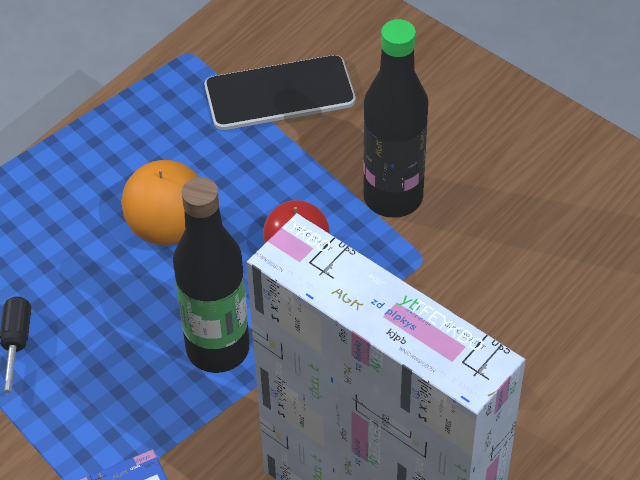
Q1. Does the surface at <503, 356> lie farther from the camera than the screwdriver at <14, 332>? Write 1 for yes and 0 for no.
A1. 0

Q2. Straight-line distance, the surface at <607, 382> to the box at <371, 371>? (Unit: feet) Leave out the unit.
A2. 1.3

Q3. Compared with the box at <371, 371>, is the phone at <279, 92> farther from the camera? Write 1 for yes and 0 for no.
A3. 1

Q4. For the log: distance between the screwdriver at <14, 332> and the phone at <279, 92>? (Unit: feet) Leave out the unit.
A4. 1.3

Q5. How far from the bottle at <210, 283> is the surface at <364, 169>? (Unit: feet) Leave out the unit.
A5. 0.9

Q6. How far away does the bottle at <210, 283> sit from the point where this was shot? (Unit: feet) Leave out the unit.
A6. 4.7

